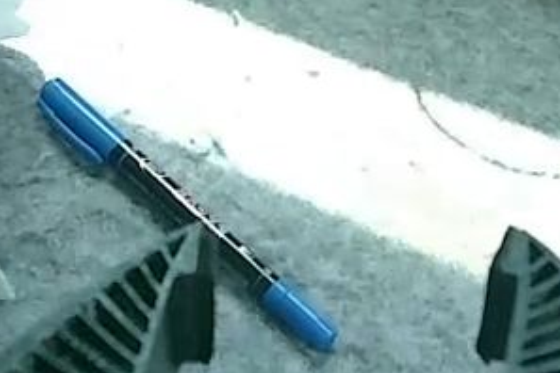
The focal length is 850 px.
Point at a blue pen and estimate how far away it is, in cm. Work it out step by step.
Location: (87, 130)
Edge pixels: (41, 91), (332, 345)
Size in pixels = sqrt((332 - 41)**2 + (345 - 91)**2) = 386 px
True size ~ 13.8 cm
Distance = focal length * true size / size in pixels = 850 * 13.8 / 386 = 30.4 cm
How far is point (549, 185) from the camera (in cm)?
33.2
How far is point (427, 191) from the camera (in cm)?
32.1
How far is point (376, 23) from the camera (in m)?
0.379
